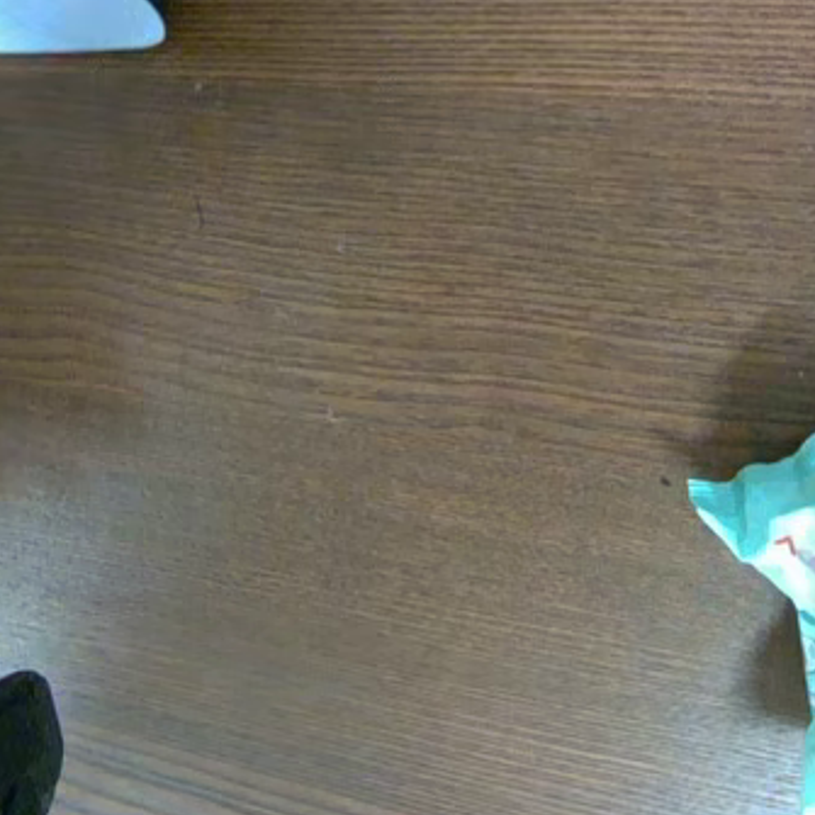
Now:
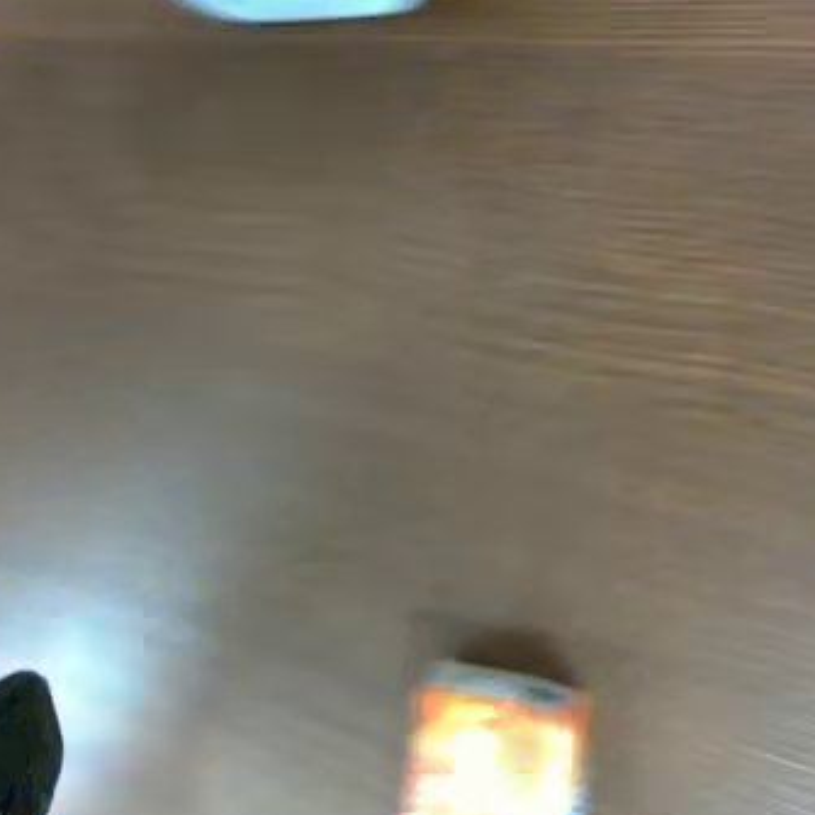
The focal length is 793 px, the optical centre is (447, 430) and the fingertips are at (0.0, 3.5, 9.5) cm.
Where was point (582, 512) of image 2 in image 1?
[374, 534]
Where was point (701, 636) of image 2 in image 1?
[495, 642]
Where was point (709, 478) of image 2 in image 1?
[487, 490]
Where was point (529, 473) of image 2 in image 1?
[320, 500]
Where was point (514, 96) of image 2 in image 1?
[267, 129]
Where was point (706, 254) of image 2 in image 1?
[468, 278]
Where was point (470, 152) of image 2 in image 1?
[231, 186]
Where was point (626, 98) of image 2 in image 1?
[376, 131]
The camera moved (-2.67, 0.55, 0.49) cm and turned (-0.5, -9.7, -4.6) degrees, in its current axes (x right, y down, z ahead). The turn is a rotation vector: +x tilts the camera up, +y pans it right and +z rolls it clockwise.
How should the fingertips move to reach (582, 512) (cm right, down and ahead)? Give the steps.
In image 1: (374, 534)
Lens distortion: small
Without the rotation = (374, 534) rotated by (0.5, 9.7, 4.6) degrees = (501, 526)
Parallax in x = 501 - 582 = -81 px
Pixels from centre = 501 - 447 = 54 px
Depth = (focal length · move right - pixels from centre · move ahead) / parallax = (793 · (-2.67) - 54 · 0.49) / (-81) = (-2117.31 - 26.46) / (-81) = -2143.77 / (-81) = 26.5 cm
Right of the camera = (x - centre x) · depth / focal length = (582 - 447) · 26.5 / 793 = 4.5 cm
Down from the camera = (y - centre y) · depth / focal length = (512 - 430) · 26.5 / 793 = 2.7 cm
From the fingertips = (right, down, depth) - fingertips = (4.5, 2.7, 26.5) - (0.0, 3.5, 9.5) = (4.5, -0.8, 17.0) cm
Between the fingers? no
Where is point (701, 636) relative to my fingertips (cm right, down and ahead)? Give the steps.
In image 1: (495, 642)
Lens distortion: small
Without the rotation = (495, 642) rotated by (0.5, 9.7, 4.6) degrees = (615, 648)
Parallax in x = 615 - 701 = -86 px
Pixels from centre = 615 - 447 = 168 px
Depth = (focal length · move right - pixels from centre · move ahead) / parallax = (793 · (-2.67) - 168 · 0.49) / (-86) = (-2117.31 - 82.32) / (-86) = -2199.63 / (-86) = 25.6 cm
Right of the camera = (x - centre x) · depth / focal length = (701 - 447) · 25.6 / 793 = 8.2 cm
Down from the camera = (y - centre y) · depth / focal length = (636 - 430) · 25.6 / 793 = 6.7 cm
From the fingertips = (right, down, depth) - fingertips = (8.2, 6.7, 25.6) - (0.0, 3.5, 9.5) = (8.2, 3.2, 16.1) cm
Between the fingers? no
